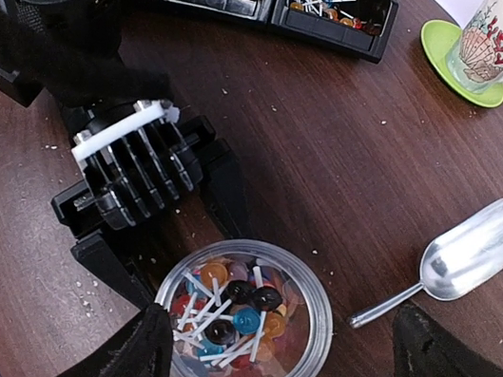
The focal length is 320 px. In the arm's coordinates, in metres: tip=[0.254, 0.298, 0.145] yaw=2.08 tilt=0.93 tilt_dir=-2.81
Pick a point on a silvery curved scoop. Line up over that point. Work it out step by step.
Silvery curved scoop: at (464, 256)
Going straight down, the gripper lands at: (253, 318)
Gap right in the image ≈ 0.184 m
Gap up in the image ≈ 0.032 m
Image right, in the arm's axes = (cos(yaw), sin(yaw)) = (cos(2.08), sin(2.08)) = (-0.487, 0.873)
Image up, in the arm's axes = (-sin(yaw), cos(yaw)) = (-0.873, -0.487)
Move = gap right · image right + gap up · image up = 0.184 · (-0.487, 0.873) + 0.032 · (-0.873, -0.487) = (-0.118, 0.145) m
Target = tip + move = (0.254, 0.298) + (-0.118, 0.145) = (0.136, 0.443) m
Distance to move = √((-0.118)² + 0.145²) = 0.187 m
Lined up to begin with (within 0.02 m)? 0.187 ≥ 0.02, so no
